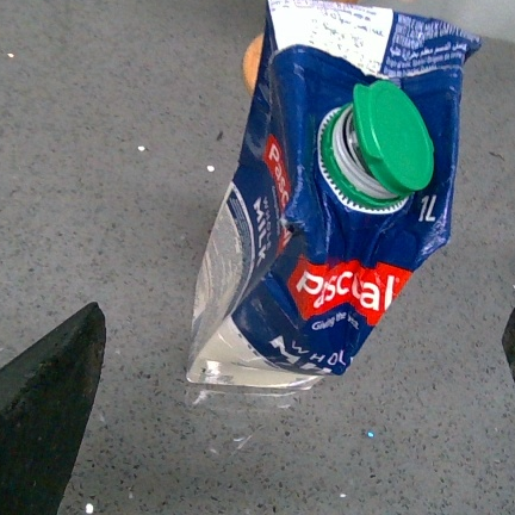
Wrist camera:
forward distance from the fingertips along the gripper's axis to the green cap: 4cm
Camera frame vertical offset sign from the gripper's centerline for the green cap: up
